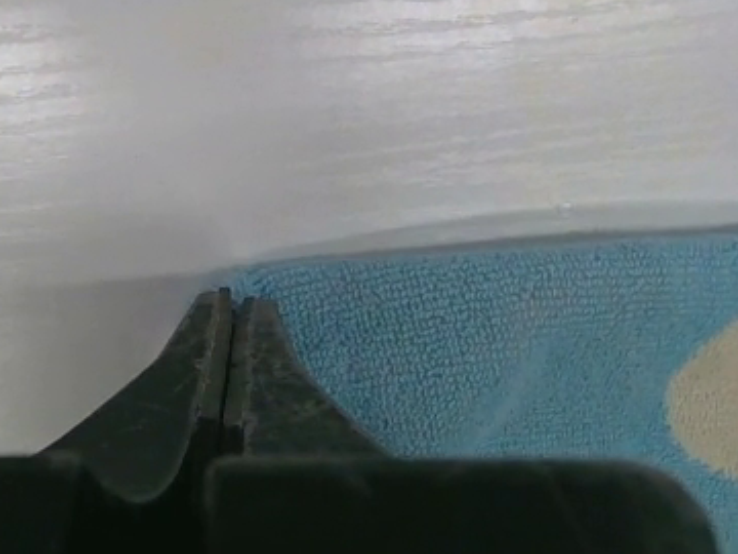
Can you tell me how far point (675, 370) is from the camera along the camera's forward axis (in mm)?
183

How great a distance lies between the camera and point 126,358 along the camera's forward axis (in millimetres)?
154

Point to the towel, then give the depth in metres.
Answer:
(572, 355), 0.176 metres

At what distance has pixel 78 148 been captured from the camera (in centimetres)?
14.1

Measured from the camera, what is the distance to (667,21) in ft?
0.54

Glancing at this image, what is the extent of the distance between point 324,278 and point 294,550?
0.13m

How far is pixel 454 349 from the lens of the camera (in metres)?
0.17

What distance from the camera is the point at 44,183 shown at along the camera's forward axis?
0.14m

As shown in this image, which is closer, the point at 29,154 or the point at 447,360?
the point at 29,154

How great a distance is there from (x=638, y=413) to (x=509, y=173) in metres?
0.06

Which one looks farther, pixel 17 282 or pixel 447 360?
pixel 447 360

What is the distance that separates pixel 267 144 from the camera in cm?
15.1

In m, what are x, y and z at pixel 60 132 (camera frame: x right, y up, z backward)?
(-0.056, 0.026, -0.140)

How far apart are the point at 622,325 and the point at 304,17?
0.09 m

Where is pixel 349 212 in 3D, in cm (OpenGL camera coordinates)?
(-0.4, 1.3, -15.8)

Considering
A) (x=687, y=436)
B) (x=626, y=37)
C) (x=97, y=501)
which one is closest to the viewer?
(x=97, y=501)

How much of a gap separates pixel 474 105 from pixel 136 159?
67mm

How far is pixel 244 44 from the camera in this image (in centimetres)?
14.5
